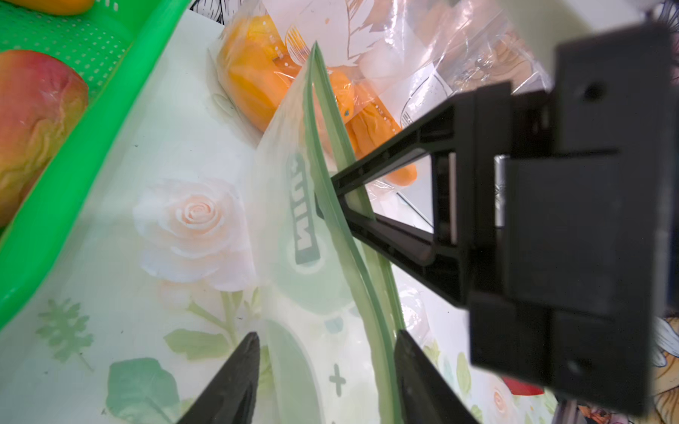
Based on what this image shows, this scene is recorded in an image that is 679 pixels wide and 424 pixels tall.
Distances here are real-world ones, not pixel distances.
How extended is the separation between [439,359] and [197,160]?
1.230 ft

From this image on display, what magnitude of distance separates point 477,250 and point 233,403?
0.087 meters

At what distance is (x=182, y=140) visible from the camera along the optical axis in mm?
255

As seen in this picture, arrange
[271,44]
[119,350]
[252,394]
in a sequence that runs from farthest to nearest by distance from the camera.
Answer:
[271,44] > [119,350] > [252,394]

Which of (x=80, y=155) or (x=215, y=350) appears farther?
(x=215, y=350)

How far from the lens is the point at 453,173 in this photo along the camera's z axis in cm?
9.4

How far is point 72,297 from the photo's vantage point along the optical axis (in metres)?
0.157

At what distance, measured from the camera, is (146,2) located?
0.251 meters

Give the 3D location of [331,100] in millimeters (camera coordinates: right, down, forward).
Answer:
(-4, -51, 122)

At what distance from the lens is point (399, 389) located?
0.092 meters

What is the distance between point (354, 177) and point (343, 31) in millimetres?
173

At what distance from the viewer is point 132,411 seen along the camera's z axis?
0.153m

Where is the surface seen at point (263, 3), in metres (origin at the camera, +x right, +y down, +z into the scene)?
(-0.080, -0.203, 0.254)

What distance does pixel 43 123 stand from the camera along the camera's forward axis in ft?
0.487

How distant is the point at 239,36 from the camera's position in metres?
0.267

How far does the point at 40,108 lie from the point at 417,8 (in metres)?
0.286

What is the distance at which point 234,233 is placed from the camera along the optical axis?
24.6 cm

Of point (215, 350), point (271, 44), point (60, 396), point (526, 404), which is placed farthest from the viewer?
point (526, 404)

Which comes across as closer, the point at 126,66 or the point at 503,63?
the point at 126,66

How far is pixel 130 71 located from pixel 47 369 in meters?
0.167

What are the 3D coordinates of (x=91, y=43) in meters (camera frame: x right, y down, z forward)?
(-0.245, -0.156, 0.235)

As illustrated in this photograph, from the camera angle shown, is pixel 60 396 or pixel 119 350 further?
pixel 119 350

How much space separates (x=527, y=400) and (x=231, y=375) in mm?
560
